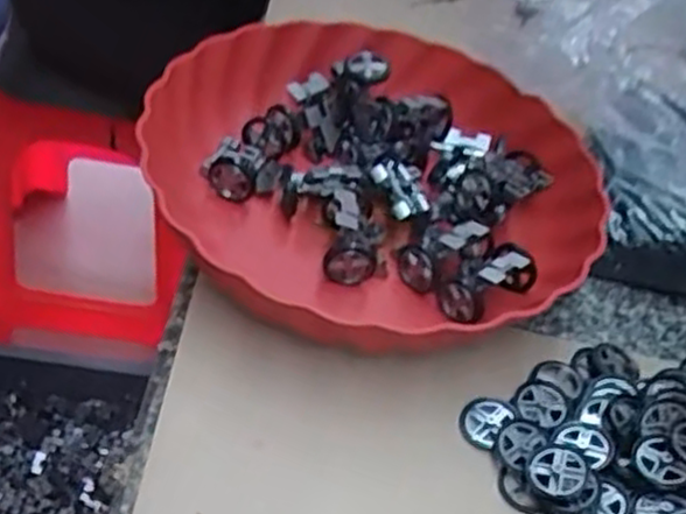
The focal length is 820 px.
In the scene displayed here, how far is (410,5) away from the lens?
2.296ft

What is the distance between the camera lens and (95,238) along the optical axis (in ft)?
4.688

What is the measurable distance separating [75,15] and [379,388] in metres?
0.581

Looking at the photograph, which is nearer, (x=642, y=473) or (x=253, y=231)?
(x=642, y=473)

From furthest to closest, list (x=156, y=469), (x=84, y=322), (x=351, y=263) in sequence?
(x=84, y=322) > (x=351, y=263) > (x=156, y=469)

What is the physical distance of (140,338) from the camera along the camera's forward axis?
1.113 m

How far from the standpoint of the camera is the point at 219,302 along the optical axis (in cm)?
41.6

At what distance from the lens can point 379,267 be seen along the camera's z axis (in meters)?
0.451

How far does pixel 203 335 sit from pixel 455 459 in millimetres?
136

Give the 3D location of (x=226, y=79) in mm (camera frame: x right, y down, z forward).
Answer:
(-72, -104, 514)

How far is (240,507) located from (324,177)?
197 mm

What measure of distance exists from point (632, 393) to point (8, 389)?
90.1 centimetres

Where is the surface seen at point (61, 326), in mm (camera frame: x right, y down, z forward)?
(-399, 99, 1133)

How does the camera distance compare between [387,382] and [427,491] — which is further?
[387,382]

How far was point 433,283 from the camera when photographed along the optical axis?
17.42 inches

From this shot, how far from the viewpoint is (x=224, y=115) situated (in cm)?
51.6

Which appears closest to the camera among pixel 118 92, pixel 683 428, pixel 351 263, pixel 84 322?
pixel 683 428

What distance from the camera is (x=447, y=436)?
15.42 inches

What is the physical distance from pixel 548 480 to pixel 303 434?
4.45 inches

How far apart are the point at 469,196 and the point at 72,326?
2.604 ft

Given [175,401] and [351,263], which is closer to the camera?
[175,401]

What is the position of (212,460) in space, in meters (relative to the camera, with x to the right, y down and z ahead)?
(-0.058, 0.091, 0.353)

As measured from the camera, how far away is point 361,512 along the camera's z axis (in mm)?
349
